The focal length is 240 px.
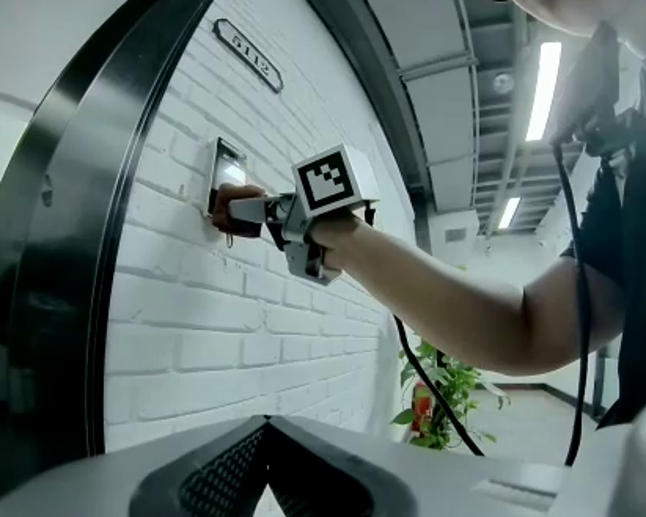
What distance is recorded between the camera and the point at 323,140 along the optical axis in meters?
0.893

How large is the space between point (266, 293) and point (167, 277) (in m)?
0.219

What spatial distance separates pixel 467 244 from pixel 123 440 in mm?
5111

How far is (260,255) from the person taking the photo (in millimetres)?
472

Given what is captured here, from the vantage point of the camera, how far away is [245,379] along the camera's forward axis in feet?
1.245

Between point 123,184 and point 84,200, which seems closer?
point 84,200

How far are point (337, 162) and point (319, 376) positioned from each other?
577 mm

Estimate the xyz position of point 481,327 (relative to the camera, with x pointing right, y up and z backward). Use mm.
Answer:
(167, -64, -227)

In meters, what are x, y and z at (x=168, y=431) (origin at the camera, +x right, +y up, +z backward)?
(-0.207, -0.238, -0.227)

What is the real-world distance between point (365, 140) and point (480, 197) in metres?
2.961

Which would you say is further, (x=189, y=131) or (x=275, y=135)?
(x=275, y=135)

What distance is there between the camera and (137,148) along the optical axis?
0.248 metres

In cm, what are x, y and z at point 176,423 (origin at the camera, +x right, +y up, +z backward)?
(-20.1, -23.3, -24.1)

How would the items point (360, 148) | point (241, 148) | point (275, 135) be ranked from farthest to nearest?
point (360, 148)
point (275, 135)
point (241, 148)

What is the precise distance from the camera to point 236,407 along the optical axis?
13.67 inches

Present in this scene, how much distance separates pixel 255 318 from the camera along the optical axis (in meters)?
0.430

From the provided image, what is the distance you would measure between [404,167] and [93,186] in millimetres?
4072

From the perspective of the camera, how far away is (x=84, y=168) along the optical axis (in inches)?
6.61

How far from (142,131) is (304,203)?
0.245 metres

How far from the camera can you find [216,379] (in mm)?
321

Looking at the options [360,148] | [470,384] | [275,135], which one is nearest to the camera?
[275,135]

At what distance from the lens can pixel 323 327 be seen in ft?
2.222

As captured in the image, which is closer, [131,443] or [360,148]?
[131,443]
